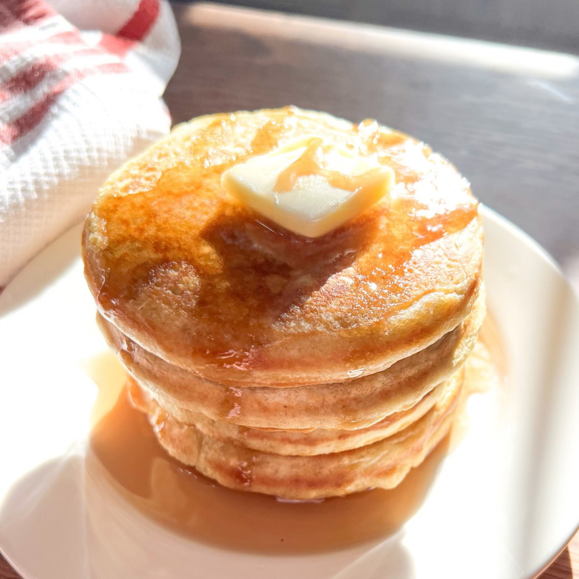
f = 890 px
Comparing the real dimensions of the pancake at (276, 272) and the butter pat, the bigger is the pancake.
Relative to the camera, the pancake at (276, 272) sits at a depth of 23cm.
